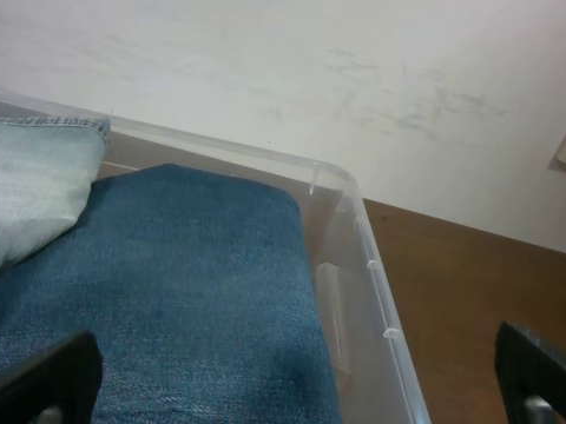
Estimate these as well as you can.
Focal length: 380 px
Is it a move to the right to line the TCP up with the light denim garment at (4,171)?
No
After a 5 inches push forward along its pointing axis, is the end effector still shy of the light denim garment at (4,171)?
Yes
